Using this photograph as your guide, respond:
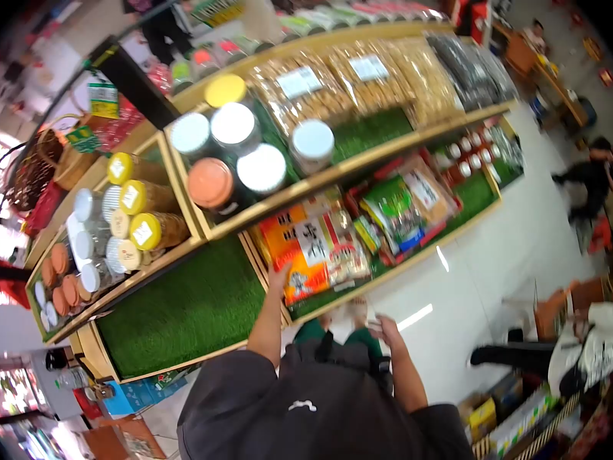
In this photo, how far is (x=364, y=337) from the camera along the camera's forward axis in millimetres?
827

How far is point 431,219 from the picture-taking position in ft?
2.59

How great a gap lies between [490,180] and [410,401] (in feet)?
3.63

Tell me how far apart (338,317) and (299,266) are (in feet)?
2.74

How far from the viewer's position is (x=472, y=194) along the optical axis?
92.2 cm

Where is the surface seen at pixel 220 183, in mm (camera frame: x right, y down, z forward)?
(-163, -90, 419)

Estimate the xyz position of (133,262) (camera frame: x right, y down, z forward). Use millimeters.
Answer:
(-353, 62, 383)

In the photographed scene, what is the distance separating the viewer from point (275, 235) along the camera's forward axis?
80.8cm

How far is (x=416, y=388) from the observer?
39.4 centimetres

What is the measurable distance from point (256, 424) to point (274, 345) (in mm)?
268

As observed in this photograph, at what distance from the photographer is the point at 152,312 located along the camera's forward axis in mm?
875

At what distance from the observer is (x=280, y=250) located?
31.48 inches

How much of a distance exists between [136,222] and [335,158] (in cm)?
46.3

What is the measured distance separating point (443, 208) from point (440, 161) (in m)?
0.23

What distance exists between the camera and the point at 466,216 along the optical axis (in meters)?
0.92

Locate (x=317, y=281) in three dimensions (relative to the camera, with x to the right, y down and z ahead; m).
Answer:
(0.039, 0.176, 0.798)

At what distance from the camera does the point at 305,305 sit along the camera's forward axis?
0.88 m
